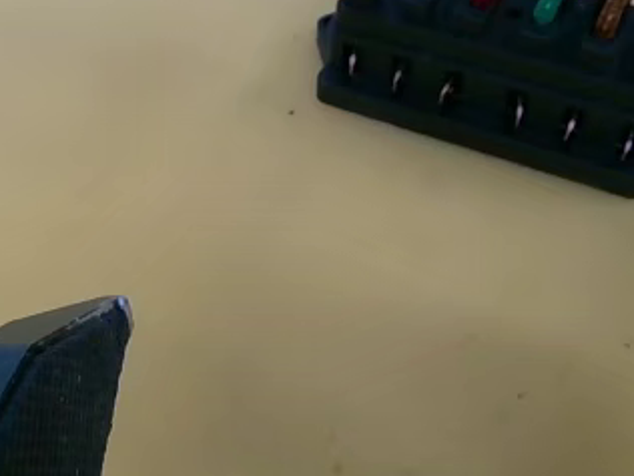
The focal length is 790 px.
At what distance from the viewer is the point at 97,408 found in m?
0.093

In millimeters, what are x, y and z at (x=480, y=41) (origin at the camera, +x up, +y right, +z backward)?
(51, 43, -209)

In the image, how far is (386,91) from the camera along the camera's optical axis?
0.738ft

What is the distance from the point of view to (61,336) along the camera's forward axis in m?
0.082

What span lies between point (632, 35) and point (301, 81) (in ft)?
0.303

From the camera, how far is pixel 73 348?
0.084 m

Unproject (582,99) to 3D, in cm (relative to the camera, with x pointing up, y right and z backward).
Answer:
(3.6, 6.9, -20.6)

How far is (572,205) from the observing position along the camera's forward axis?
21.2 cm

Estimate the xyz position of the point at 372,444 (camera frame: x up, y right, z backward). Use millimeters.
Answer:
(-41, 11, -155)

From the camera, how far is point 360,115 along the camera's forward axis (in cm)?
23.0

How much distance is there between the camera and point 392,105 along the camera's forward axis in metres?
0.223

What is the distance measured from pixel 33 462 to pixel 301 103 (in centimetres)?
17.3

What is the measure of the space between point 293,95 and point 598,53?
85 mm

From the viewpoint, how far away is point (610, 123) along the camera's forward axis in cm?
20.7

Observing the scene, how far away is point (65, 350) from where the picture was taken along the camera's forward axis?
0.267ft
